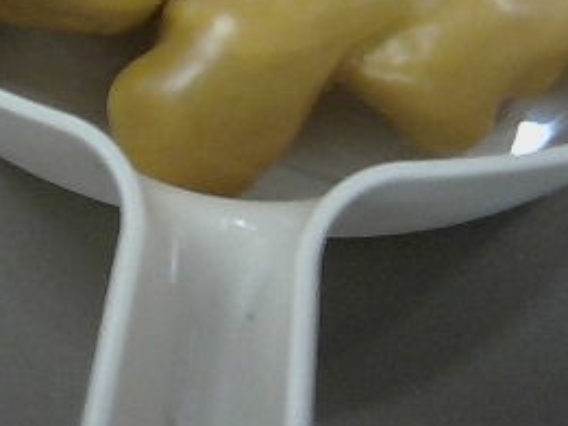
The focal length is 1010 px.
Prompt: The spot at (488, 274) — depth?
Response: Approx. 22.8 centimeters

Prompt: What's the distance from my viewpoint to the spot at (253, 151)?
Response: Approx. 21.0 centimeters

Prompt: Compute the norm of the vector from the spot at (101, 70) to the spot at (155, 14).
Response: Approx. 2.3 centimeters

